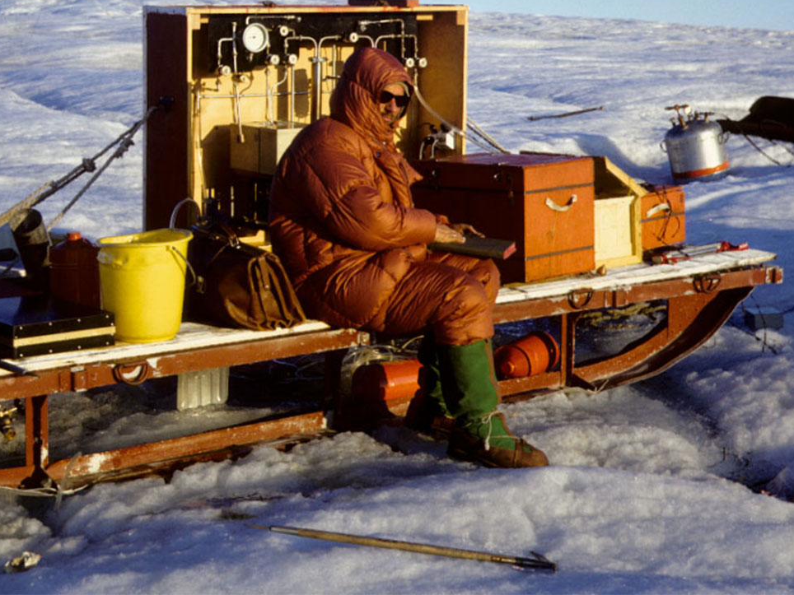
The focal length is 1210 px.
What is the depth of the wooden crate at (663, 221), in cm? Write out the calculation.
Endpoints: (663, 185), (663, 248)
Real span ~ 34.0 cm
Span in the image = 248 - 185 = 63 px
Distance from the camera = focal length * real span / span in the image = 1210 * 34.0 / 63 = 653.0 cm
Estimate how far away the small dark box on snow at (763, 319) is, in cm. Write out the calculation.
Endpoints: (743, 319), (784, 318)
Real span ~ 24.0 cm
Span in the image = sqrt((784 - 743)**2 + (319 - 318)**2) = 41 px
Distance from the camera = focal length * real span / span in the image = 1210 * 24.0 / 41 = 708.3 cm
